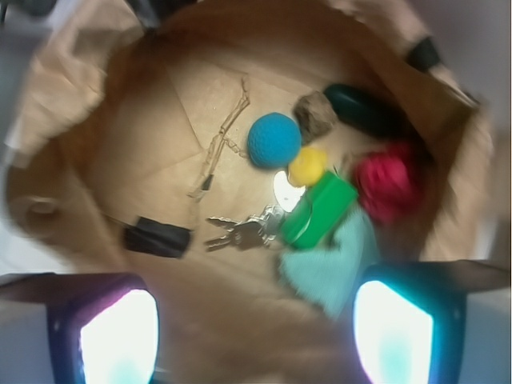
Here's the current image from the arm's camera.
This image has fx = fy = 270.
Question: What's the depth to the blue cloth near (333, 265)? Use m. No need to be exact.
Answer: 0.19 meters

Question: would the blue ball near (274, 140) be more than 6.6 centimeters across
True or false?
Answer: false

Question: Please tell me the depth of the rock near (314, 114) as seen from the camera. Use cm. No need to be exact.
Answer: 20 centimeters

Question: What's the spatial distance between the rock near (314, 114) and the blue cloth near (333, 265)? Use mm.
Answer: 115 millimeters

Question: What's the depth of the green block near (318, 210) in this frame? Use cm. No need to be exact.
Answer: 20 centimeters

